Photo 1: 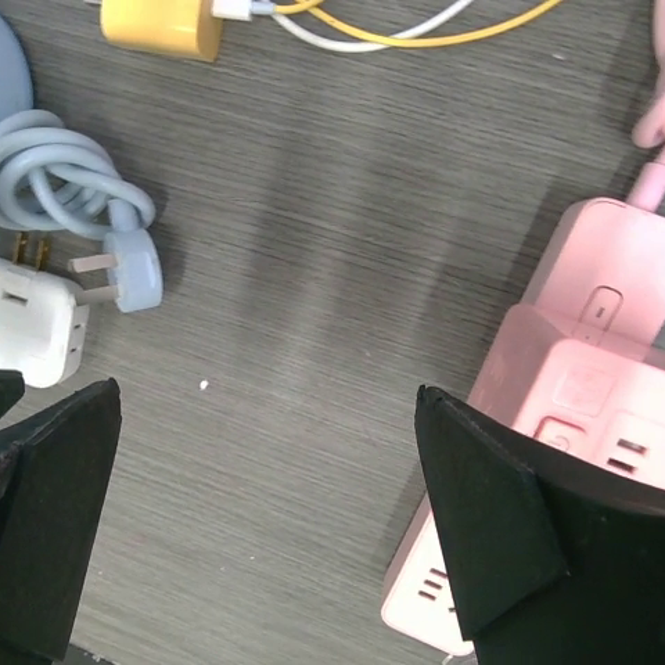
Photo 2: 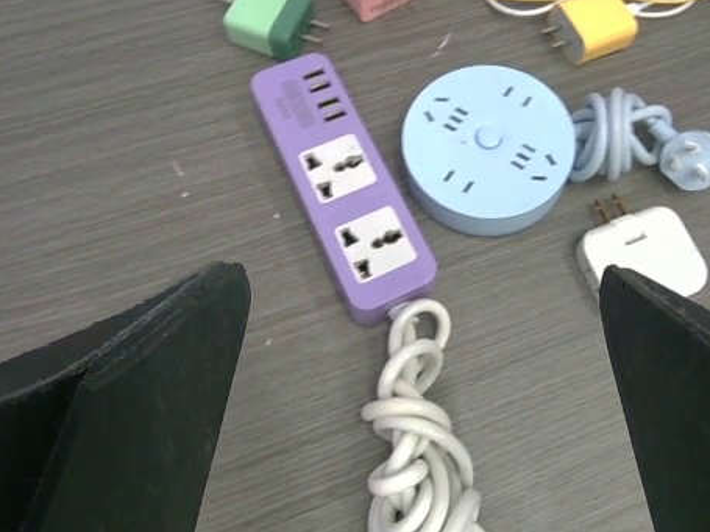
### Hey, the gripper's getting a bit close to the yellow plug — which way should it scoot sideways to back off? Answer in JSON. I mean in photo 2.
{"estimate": "left"}

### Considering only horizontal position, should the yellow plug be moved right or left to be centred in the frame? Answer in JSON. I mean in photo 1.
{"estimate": "right"}

